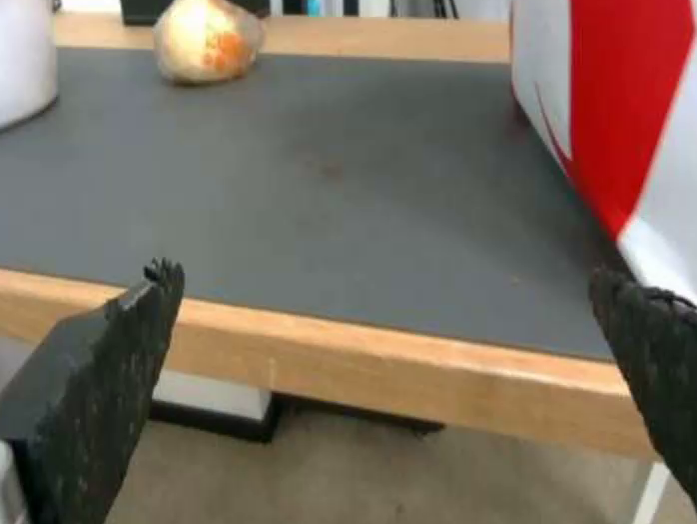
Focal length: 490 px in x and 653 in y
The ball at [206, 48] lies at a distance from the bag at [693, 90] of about 15.5 inches.
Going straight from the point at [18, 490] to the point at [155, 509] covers 45.2 inches.
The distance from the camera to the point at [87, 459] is 3.2 inches.
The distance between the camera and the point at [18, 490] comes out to 2.7 inches.
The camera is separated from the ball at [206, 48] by 17.8 inches.
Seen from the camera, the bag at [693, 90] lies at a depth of 6.5 inches.
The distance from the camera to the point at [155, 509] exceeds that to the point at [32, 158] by 28.3 inches.
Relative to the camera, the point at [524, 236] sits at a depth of 10.5 inches.
